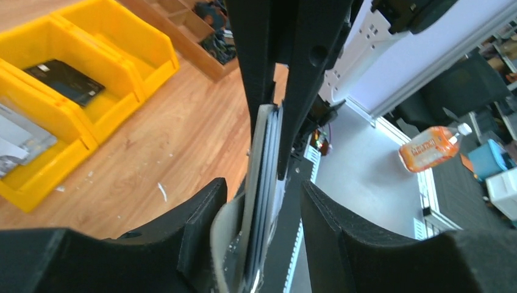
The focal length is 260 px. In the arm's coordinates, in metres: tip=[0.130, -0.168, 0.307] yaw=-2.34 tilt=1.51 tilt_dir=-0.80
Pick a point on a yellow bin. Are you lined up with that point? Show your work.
Yellow bin: at (33, 179)
Where the gripper would land if lowered straight down: (162, 273)
Error right in the picture ≈ -0.179 m
Error up in the picture ≈ 0.077 m
Picture right, in the arm's axes = (cos(yaw), sin(yaw)) = (cos(-2.34), sin(-2.34)) = (-0.696, -0.718)
Picture up, in the arm's axes = (-sin(yaw), cos(yaw)) = (0.718, -0.696)
Move = error right * picture right + error up * picture up = -0.179 * (-0.696, -0.718) + 0.077 * (0.718, -0.696) = (0.180, 0.075) m
Target = tip + move = (0.130, -0.168) + (0.180, 0.075) = (0.310, -0.093) m
Length of the move = sqrt(0.180^2 + 0.075^2) = 0.195 m
Lined up (within 0.02 m)? 0.195 >= 0.02, so no
